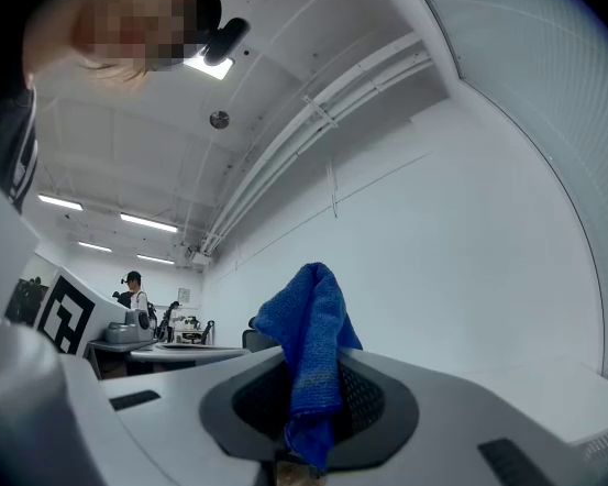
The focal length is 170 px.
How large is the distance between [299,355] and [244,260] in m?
2.918

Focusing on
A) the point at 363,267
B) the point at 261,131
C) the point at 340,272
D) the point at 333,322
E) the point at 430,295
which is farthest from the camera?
the point at 261,131

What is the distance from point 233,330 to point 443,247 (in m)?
3.183

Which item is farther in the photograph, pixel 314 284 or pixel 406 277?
pixel 406 277

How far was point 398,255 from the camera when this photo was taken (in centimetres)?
97.7

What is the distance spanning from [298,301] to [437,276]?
101.5 centimetres

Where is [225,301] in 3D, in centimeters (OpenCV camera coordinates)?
(-164.6, 119.4, 318.6)

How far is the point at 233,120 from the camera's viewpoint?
209.9 centimetres

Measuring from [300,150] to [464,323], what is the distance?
1902mm

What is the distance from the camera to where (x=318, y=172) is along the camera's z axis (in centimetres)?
186.9

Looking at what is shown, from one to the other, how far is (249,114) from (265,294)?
8.238 ft

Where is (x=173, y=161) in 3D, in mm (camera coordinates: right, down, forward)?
(-2275, -1480, 2412)

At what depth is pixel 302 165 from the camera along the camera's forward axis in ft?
7.086

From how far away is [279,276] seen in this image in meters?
1.914

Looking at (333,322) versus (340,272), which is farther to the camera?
(340,272)

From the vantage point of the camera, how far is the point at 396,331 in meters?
0.839

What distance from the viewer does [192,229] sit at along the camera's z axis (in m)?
3.811

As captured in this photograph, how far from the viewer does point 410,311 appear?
81.8cm

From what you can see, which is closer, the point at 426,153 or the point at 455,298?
the point at 455,298

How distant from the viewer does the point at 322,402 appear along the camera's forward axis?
0.059 metres

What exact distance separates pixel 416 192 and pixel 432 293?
0.664m

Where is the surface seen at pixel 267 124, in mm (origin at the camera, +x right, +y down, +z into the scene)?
(-503, -1621, 2057)

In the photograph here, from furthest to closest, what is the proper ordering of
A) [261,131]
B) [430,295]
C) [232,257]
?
[232,257] > [261,131] > [430,295]
